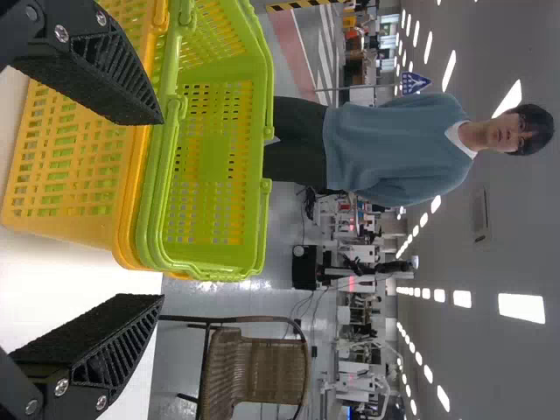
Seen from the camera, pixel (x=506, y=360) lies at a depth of 4.37 m.
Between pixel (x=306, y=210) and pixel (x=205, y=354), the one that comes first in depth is pixel (x=205, y=354).
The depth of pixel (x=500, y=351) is 4.53 m.
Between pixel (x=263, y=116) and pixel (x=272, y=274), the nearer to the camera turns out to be pixel (x=263, y=116).
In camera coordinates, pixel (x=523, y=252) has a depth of 3.94 m.
